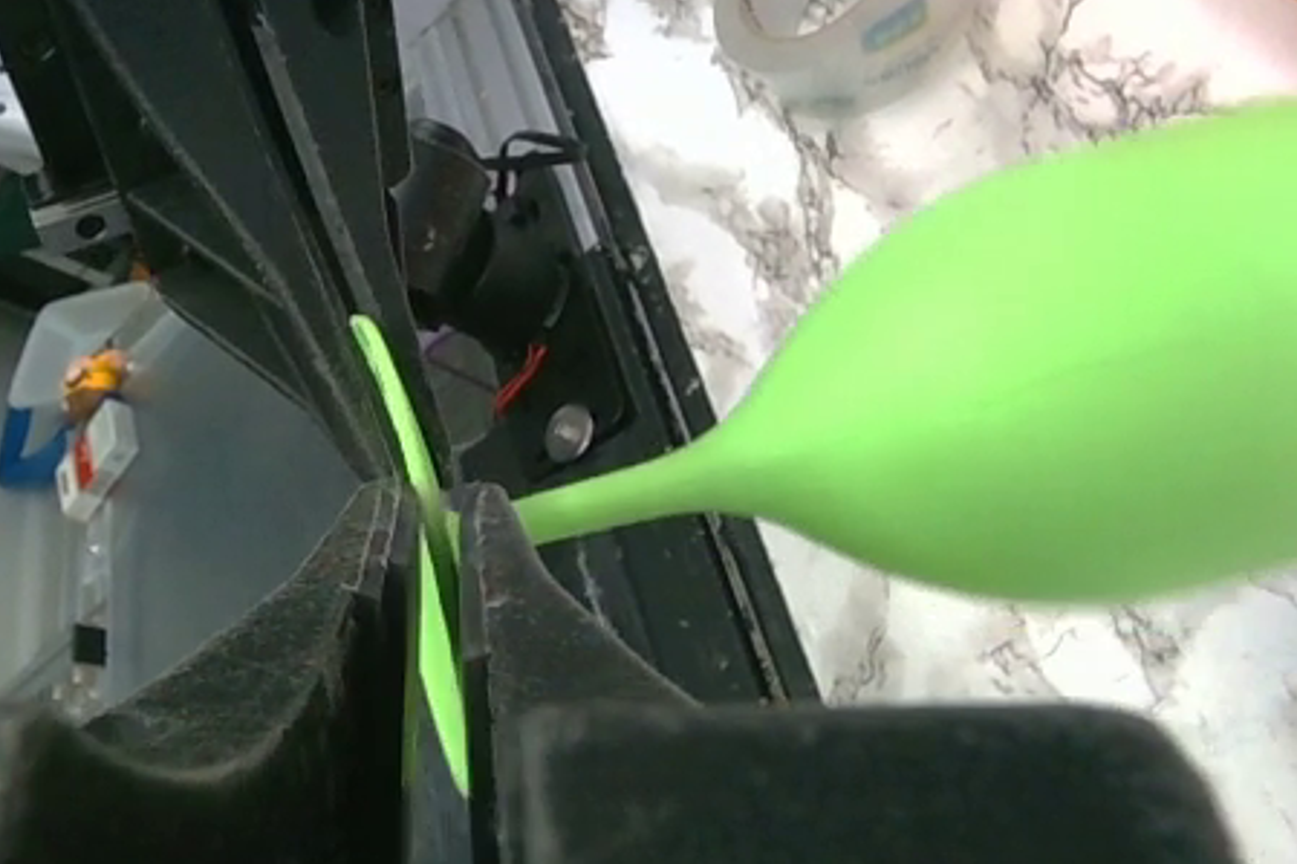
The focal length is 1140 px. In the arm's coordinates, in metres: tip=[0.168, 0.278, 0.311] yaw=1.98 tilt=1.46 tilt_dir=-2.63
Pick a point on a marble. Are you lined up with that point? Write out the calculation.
Marble: pixel (1130, 15)
Going straight down, the gripper lands at: (1183, 796)
Offset right in the image ~ 0.069 m (measured in the arm's xy plane; from this camera angle, the point appears left of the landing spot)
Offset up in the image ~ 0.269 m
Image right, in the arm's axes = (cos(yaw), sin(yaw)) = (cos(1.98), sin(1.98)) = (-0.398, 0.917)
Image up, in the arm's axes = (-sin(yaw), cos(yaw)) = (-0.917, -0.398)
Move = offset right * image right + offset up * image up = 0.069 * (-0.398, 0.917) + 0.269 * (-0.917, -0.398) = (-0.274, -0.044) m
Target = tip + move = (0.168, 0.278) + (-0.274, -0.044) = (-0.106, 0.234) m
Length of the move = sqrt((-0.274)**2 + (-0.044)**2) = 0.278 m
Lined up (within 0.02 m)? 0.278 >= 0.02, so no
